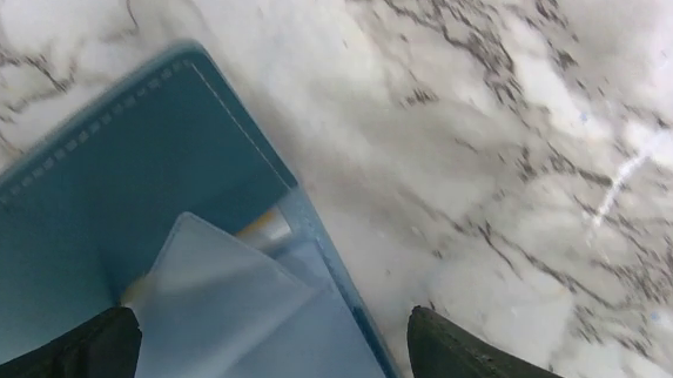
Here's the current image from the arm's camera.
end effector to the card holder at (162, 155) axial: 0.9 cm
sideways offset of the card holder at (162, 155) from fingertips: 2.3 cm left
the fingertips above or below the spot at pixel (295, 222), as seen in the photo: below
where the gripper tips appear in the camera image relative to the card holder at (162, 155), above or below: below
